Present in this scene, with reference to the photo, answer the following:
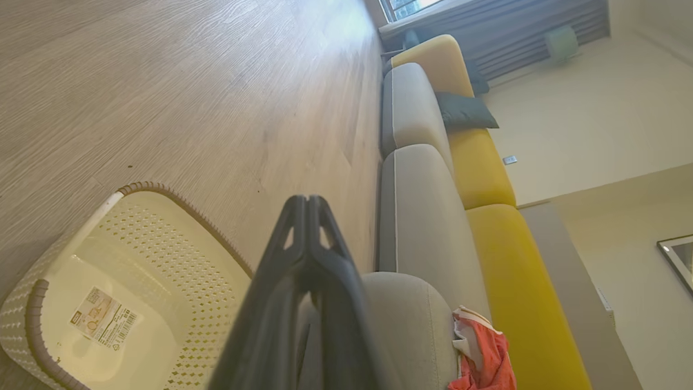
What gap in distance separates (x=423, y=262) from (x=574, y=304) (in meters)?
1.205

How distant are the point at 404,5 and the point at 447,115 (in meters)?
1.853

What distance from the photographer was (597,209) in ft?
8.394

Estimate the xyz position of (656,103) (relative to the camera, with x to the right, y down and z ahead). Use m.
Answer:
(2.483, -0.738, 2.780)

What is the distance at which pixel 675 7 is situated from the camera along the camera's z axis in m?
3.049

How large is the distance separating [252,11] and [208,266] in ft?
3.116

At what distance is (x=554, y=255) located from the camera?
220.0cm

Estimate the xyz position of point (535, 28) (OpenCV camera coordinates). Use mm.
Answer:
(1992, -1763, 3556)

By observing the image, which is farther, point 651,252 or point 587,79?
point 587,79

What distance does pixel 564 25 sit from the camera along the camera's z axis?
351.8 centimetres

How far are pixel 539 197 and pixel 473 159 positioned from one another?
1.689 feet

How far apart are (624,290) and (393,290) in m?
2.279

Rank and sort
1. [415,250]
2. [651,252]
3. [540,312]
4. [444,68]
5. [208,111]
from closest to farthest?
[208,111], [415,250], [540,312], [651,252], [444,68]

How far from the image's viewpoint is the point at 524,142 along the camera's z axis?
295.7 centimetres

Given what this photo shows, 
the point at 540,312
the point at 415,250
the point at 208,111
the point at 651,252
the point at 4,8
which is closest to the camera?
the point at 4,8

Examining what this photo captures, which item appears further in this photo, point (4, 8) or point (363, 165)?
point (363, 165)

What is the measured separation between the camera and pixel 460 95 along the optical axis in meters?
2.999

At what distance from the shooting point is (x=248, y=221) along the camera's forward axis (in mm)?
795

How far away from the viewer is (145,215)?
43.9cm

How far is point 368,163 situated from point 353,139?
0.176 m

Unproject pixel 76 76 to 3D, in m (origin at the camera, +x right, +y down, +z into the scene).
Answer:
(-0.441, -0.191, 0.489)

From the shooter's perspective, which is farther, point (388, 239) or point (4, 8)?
point (388, 239)

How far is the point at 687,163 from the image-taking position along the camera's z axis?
2.312 meters
